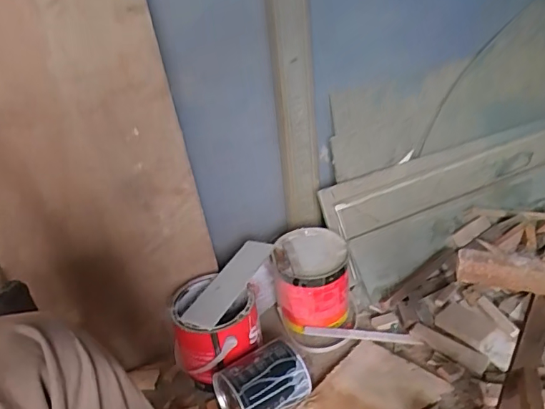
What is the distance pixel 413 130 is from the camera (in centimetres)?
111.1

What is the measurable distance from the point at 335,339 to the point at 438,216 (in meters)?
0.38

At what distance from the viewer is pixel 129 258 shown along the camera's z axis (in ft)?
2.79

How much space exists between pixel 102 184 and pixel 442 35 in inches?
32.74

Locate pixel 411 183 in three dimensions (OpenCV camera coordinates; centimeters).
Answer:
(31.9, -4.8, 107.7)

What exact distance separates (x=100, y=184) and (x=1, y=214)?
157mm

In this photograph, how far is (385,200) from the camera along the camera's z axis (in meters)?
1.03

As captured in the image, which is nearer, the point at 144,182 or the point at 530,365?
the point at 530,365

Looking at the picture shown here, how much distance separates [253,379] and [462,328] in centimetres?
42.1

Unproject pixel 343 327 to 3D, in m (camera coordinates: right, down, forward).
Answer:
(0.141, 0.244, 0.932)

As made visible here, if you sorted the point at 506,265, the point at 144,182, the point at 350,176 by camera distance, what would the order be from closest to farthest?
the point at 506,265, the point at 144,182, the point at 350,176

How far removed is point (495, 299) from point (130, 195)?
73.8cm

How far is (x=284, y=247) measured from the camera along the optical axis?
92.6cm

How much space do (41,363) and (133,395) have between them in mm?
87

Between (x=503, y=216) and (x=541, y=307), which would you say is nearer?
(x=541, y=307)

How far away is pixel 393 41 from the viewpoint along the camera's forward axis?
3.501 feet

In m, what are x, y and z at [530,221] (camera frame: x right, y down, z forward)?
(0.607, 0.040, 1.105)

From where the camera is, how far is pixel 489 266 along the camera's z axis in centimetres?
53.3

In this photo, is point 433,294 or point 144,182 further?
point 433,294

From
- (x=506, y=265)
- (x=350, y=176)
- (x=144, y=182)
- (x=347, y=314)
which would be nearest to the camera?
(x=506, y=265)

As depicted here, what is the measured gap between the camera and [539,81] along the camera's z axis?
1.10 metres

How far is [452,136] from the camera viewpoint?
112.5 cm

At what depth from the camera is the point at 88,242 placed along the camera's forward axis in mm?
810
